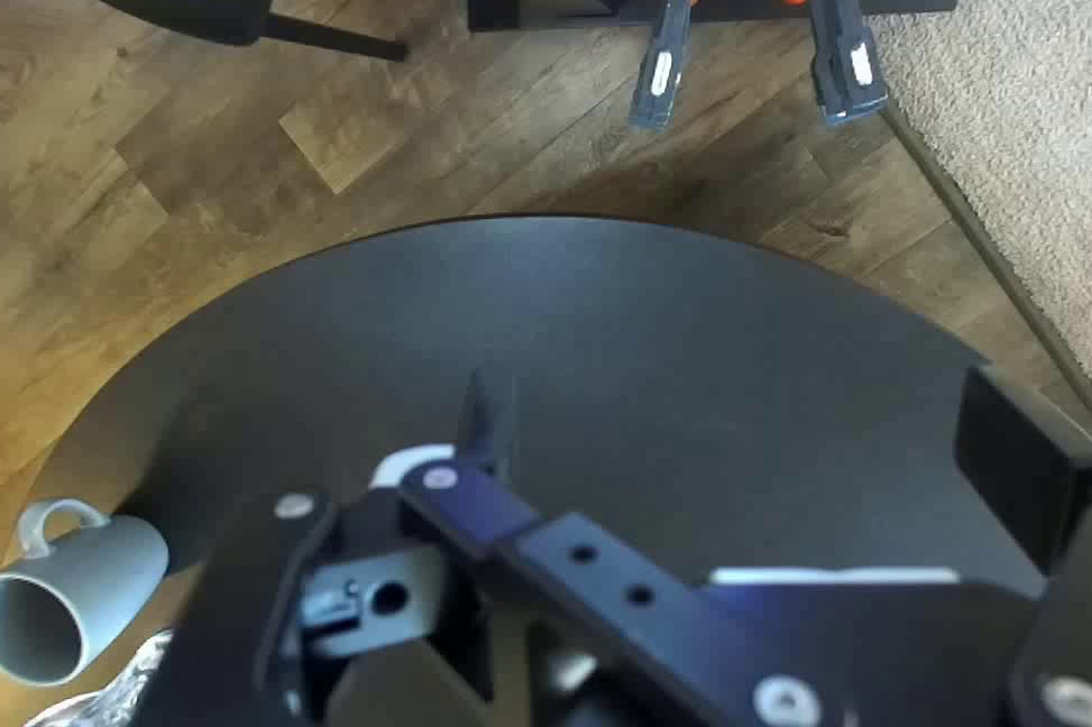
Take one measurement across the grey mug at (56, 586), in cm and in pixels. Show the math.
True span: about 8.6 cm
Opposite edges: (16, 561), (124, 628)
Span in pixels = sqrt((124 - 16)^2 + (628 - 561)^2) = 127 px
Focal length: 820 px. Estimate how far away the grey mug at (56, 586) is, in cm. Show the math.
Distance = focal length * true span / span in pixels = 820 * 8.6 / 127 = 55.5 cm
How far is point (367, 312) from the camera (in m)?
0.585
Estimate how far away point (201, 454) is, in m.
0.635
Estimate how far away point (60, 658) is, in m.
0.590
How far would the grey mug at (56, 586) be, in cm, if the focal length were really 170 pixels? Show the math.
Distance = focal length * true span / span in pixels = 170 * 8.6 / 127 = 11.5 cm
